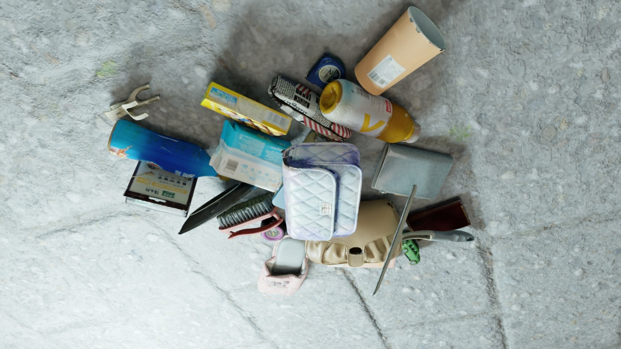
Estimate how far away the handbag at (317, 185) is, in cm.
78.2
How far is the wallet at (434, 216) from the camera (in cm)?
95.3
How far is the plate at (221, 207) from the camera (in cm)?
83.6
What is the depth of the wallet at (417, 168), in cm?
84.8
